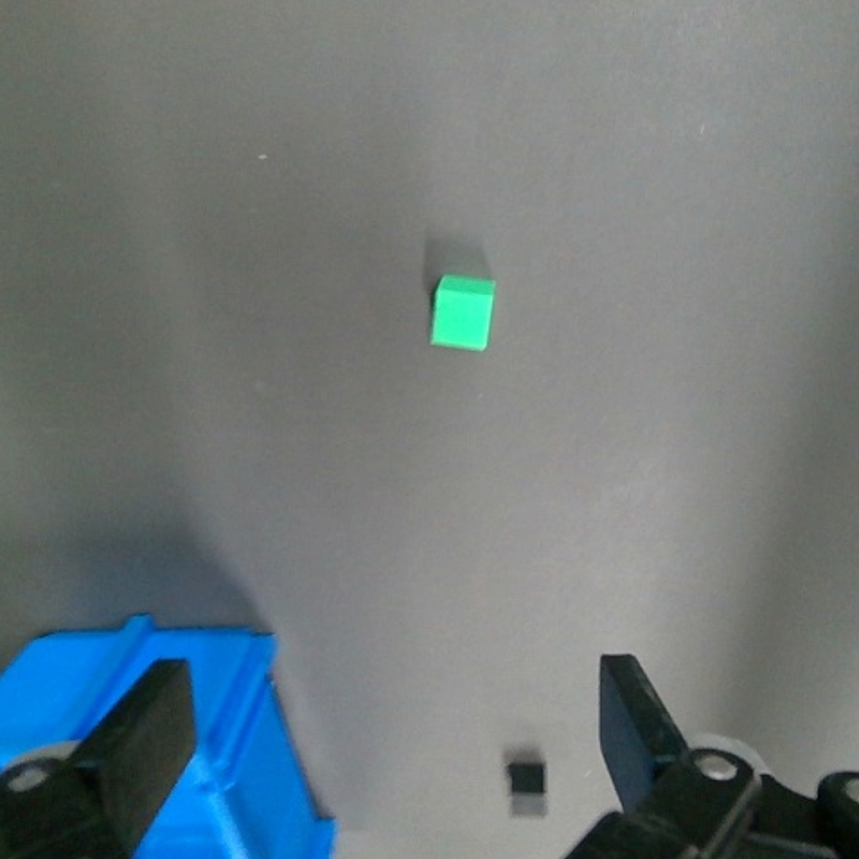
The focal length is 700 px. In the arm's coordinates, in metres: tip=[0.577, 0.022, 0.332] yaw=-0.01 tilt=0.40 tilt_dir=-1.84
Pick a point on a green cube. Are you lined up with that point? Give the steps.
Green cube: at (462, 306)
Where the gripper would land: (474, 313)
Error right in the picture ≈ -0.007 m
Error up in the picture ≈ 0.004 m
Picture right, in the arm's axes = (cos(yaw), sin(yaw)) = (cos(-0.01), sin(-0.01)) = (1.000, -0.010)
Picture up, in the arm's axes = (-sin(yaw), cos(yaw)) = (0.010, 1.000)
Move = error right × picture right + error up × picture up = -0.007 × (1.000, -0.010) + 0.004 × (0.010, 1.000) = (-0.007, 0.004) m
Goal = tip + move = (0.577, 0.022) + (-0.007, 0.004) = (0.570, 0.026) m
Distance to move = √((-0.007)² + 0.004²) = 0.008 m
Lined up (within 0.02 m)? 0.008 < 0.02, so yes
